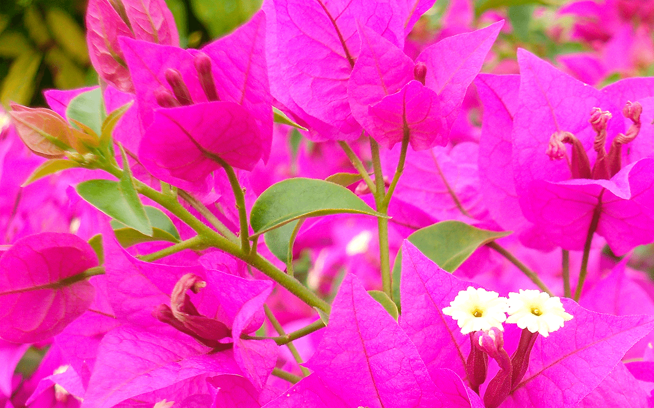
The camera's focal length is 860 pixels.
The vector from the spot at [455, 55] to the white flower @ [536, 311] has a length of 4.0 cm.
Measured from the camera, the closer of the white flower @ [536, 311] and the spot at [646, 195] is the white flower @ [536, 311].
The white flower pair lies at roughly 11.7 cm from the camera.
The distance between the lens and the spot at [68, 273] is 13.0 cm.
